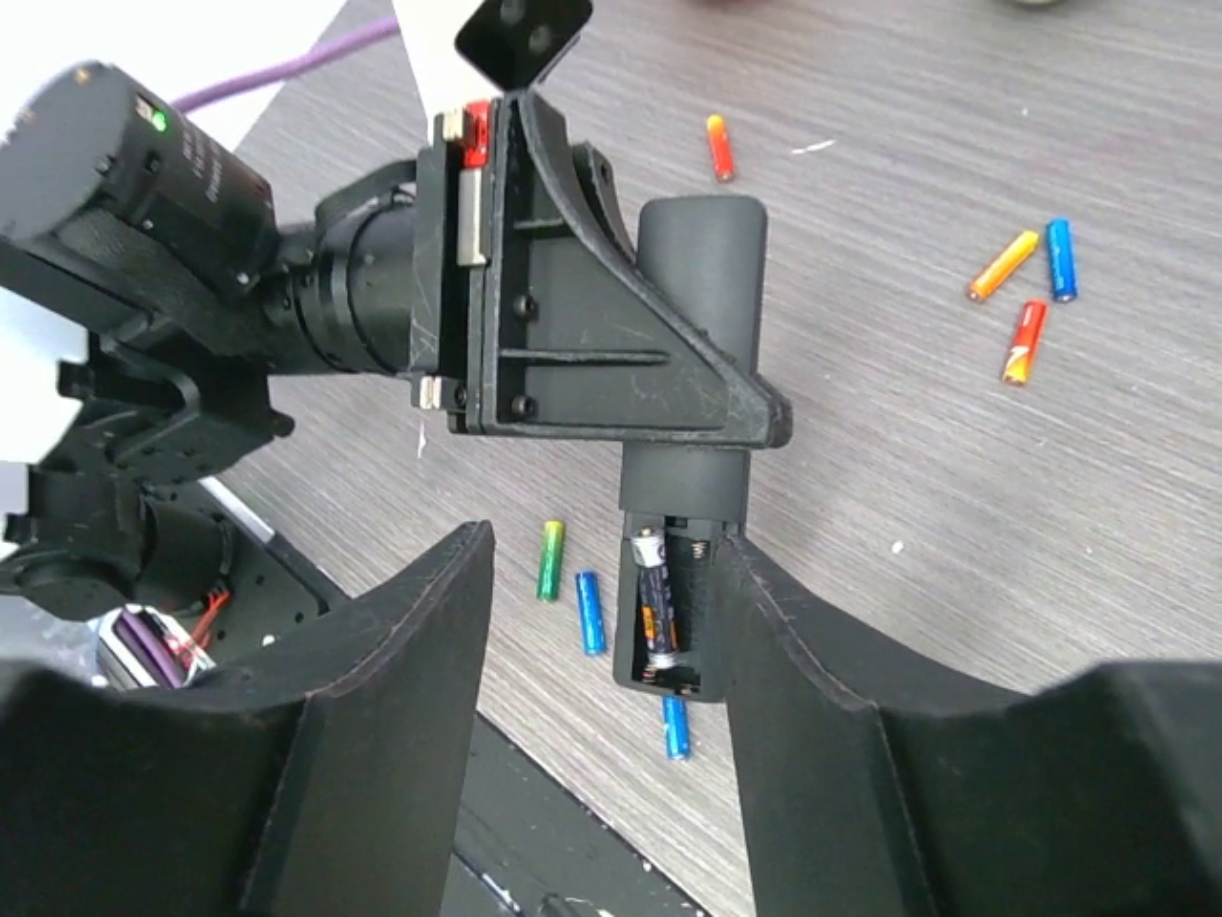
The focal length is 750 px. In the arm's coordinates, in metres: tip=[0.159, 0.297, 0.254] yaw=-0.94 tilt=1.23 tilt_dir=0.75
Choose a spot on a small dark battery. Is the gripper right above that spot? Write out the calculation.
Small dark battery: at (659, 625)
Going straight down, the gripper lands at: (693, 605)
Error right in the image ≈ -0.009 m
Error up in the image ≈ -0.006 m
Image right, in the arm's axes = (cos(yaw), sin(yaw)) = (cos(-0.94), sin(-0.94)) = (0.590, -0.808)
Image up, in the arm's axes = (-sin(yaw), cos(yaw)) = (0.808, 0.590)
Move = error right × image right + error up × image up = -0.009 × (0.590, -0.808) + (-0.006) × (0.808, 0.590) = (-0.010, 0.004) m
New position = tip + move = (0.159, 0.297) + (-0.010, 0.004) = (0.149, 0.301) m
Distance to move = √((-0.010)² + 0.004²) = 0.011 m
Lined up (within 0.02 m)? 0.011 < 0.02, so yes
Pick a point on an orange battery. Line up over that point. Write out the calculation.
Orange battery: at (1016, 373)
Going straight down, the gripper lands at: (693, 605)
Error right in the image ≈ 0.129 m
Error up in the image ≈ 0.125 m
Image right, in the arm's axes = (cos(yaw), sin(yaw)) = (cos(-0.94), sin(-0.94)) = (0.590, -0.808)
Image up, in the arm's axes = (-sin(yaw), cos(yaw)) = (0.808, 0.590)
Move = error right × image right + error up × image up = 0.129 × (0.590, -0.808) + 0.125 × (0.808, 0.590) = (0.177, -0.030) m
New position = tip + move = (0.159, 0.297) + (0.177, -0.030) = (0.336, 0.267) m
Distance to move = √(0.177² + (-0.030)²) = 0.180 m
Lined up already (within 0.02 m)? 0.180 ≥ 0.02, so no
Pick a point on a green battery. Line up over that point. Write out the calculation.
Green battery: at (554, 530)
Going straight down, the gripper lands at: (693, 605)
Error right in the image ≈ -0.108 m
Error up in the image ≈ 0.065 m
Image right, in the arm's axes = (cos(yaw), sin(yaw)) = (cos(-0.94), sin(-0.94)) = (0.590, -0.808)
Image up, in the arm's axes = (-sin(yaw), cos(yaw)) = (0.808, 0.590)
Move = error right × image right + error up × image up = -0.108 × (0.590, -0.808) + 0.065 × (0.808, 0.590) = (-0.011, 0.126) m
New position = tip + move = (0.159, 0.297) + (-0.011, 0.126) = (0.148, 0.423) m
Distance to move = √((-0.011)² + 0.126²) = 0.126 m
Lined up already (within 0.02 m)? 0.126 ≥ 0.02, so no
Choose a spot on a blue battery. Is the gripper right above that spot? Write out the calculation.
Blue battery: at (1058, 237)
Going straight down, the gripper lands at: (693, 605)
Error right in the image ≈ 0.159 m
Error up in the image ≈ 0.195 m
Image right, in the arm's axes = (cos(yaw), sin(yaw)) = (cos(-0.94), sin(-0.94)) = (0.590, -0.808)
Image up, in the arm's axes = (-sin(yaw), cos(yaw)) = (0.808, 0.590)
Move = error right × image right + error up × image up = 0.159 × (0.590, -0.808) + 0.195 × (0.808, 0.590) = (0.251, -0.013) m
New position = tip + move = (0.159, 0.297) + (0.251, -0.013) = (0.410, 0.284) m
Distance to move = √(0.251² + (-0.013)²) = 0.251 m
Lined up (within 0.02 m)? 0.251 ≥ 0.02, so no
